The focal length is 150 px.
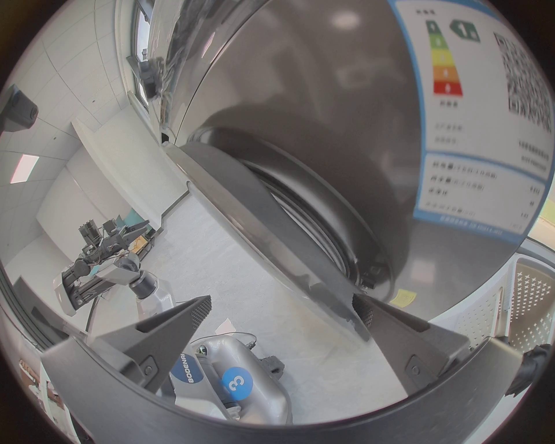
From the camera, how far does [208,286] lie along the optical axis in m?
0.96

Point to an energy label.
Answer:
[479,115]

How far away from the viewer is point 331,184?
9.1 centimetres

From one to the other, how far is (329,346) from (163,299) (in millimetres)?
617

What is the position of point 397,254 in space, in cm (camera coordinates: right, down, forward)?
(8.8, 2.4, 9.1)

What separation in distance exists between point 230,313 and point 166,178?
336.3 cm

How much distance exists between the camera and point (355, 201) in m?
0.09

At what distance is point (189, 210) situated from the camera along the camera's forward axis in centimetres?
241.7

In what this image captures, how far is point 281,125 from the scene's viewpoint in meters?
0.08

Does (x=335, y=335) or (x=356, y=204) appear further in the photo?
(x=335, y=335)

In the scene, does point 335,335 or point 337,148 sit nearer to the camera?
point 337,148

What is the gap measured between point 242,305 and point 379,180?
2.843ft

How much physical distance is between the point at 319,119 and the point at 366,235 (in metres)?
0.09

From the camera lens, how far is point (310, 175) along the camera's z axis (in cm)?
9.8

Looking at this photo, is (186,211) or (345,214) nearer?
(345,214)

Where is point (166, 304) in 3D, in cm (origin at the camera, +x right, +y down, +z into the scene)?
(-36.5, 27.0, 38.2)

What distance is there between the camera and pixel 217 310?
0.78m

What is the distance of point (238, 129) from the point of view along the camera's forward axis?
10.5 centimetres
